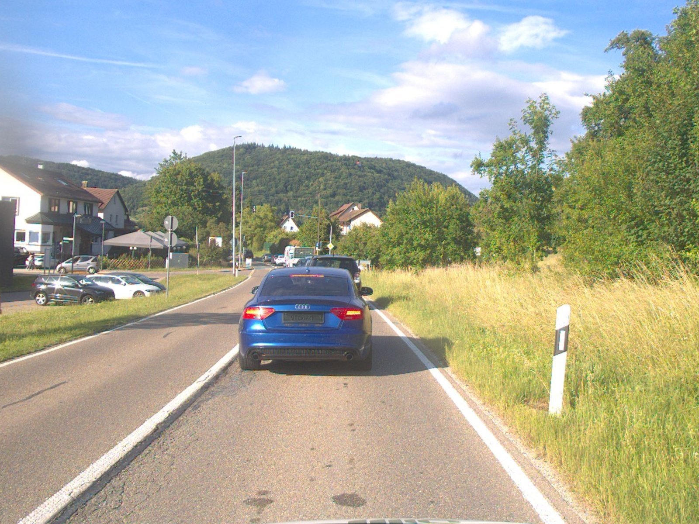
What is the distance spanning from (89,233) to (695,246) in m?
74.1

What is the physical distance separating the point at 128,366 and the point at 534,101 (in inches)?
791

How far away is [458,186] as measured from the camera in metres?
62.7

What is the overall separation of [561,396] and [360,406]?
2.06 metres

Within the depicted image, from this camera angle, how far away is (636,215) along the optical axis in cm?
1616

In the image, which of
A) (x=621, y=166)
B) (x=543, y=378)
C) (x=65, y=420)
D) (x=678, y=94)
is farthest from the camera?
(x=621, y=166)

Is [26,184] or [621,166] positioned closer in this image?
[621,166]

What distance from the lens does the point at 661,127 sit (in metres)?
14.9

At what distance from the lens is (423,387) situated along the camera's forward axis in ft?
27.7

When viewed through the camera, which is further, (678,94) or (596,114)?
(596,114)

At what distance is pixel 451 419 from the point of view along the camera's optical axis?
22.4ft

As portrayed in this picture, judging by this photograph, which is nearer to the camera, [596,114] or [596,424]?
[596,424]

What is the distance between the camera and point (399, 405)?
748 centimetres

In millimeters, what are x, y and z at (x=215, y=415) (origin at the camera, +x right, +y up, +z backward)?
(-1334, -1458, -7088)

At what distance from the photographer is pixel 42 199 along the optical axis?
72558mm

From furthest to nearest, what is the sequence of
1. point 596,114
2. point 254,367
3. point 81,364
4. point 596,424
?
point 596,114 → point 81,364 → point 254,367 → point 596,424

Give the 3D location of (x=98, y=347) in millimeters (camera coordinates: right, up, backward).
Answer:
(-4206, -1372, -11950)

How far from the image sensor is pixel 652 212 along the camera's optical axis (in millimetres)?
14350

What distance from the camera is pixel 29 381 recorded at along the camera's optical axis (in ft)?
28.2

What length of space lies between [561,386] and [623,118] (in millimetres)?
16720

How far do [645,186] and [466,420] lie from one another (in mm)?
12084

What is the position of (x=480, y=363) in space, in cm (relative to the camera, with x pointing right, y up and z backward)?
(176, -130, -942)

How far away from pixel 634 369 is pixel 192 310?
14.3 metres
